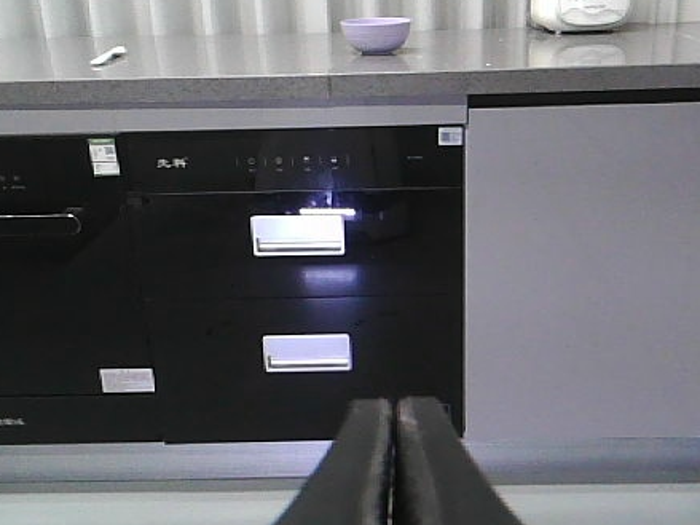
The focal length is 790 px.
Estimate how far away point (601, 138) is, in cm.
130.6
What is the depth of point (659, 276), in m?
1.40
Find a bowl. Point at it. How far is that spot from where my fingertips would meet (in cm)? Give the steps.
Where the fingertips would meet: pixel (397, 456), depth ≈ 12.0 cm
Bowl: pixel (370, 35), depth ≈ 142.3 cm
Ahead = object depth - fingertip depth = 142.3 - 12.0 = 130.3 cm
Right of the fingertips ≈ -4.6 cm
Down from the fingertips ≈ -43.1 cm
Straight-line distance = √(ahead² + right² + down²) = √(130.3² + (-4.6)² + (-43.1)²) = 137.3 cm
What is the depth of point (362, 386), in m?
1.51
